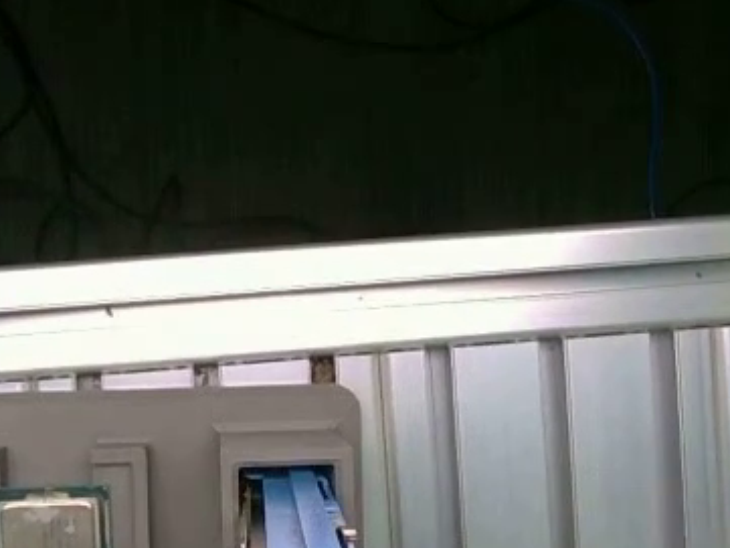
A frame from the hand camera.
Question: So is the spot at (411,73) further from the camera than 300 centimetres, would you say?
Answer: no

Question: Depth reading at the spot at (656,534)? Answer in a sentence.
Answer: The spot at (656,534) is at a depth of 29 centimetres.

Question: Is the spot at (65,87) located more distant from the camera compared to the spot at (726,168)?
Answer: no

